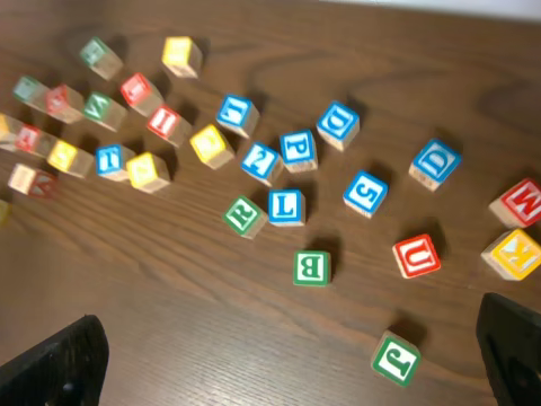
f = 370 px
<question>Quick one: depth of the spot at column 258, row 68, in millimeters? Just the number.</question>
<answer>410</answer>
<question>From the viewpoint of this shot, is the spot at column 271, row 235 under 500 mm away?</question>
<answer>yes</answer>
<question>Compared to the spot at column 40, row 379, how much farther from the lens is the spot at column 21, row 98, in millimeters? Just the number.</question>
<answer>381</answer>
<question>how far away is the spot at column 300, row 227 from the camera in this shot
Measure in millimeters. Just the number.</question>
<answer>365</answer>
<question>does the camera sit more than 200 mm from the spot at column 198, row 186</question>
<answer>yes</answer>
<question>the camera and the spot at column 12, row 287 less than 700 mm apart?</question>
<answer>yes</answer>
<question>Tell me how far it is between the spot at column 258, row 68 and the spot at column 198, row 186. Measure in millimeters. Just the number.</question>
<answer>148</answer>
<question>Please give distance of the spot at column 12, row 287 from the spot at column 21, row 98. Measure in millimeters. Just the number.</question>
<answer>229</answer>
